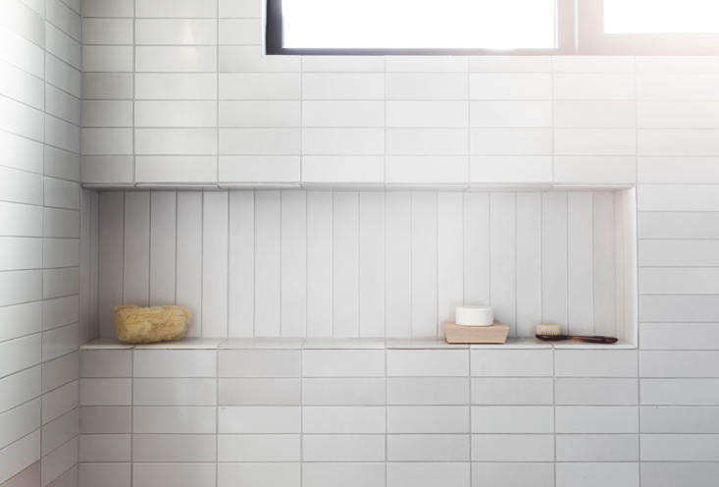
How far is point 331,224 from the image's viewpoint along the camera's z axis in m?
2.43

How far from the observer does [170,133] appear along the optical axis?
2.19 m

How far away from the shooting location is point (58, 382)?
2.02m

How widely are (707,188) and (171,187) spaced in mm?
2108

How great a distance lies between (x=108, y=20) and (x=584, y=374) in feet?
7.61

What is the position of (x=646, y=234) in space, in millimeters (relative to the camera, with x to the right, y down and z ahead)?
(1123, -36, 2201)

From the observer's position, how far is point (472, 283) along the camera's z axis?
243 centimetres

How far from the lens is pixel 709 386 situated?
7.18ft

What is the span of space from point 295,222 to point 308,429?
0.85 m

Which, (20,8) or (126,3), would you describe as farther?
(126,3)

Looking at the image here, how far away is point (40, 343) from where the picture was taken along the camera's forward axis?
1.90m

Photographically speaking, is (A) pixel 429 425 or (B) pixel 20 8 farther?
(A) pixel 429 425

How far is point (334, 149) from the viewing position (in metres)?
2.20

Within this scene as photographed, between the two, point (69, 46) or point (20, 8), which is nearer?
point (20, 8)

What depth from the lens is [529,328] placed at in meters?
2.42

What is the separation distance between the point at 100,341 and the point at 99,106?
95 centimetres

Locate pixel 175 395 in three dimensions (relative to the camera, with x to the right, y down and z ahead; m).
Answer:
(-0.71, 0.59, 2.18)

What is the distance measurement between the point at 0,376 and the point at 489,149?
183 centimetres

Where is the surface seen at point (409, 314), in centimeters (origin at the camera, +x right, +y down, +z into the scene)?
(22, 31, 242)

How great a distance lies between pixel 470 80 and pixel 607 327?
1.20m

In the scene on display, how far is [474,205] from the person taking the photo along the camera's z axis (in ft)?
7.98
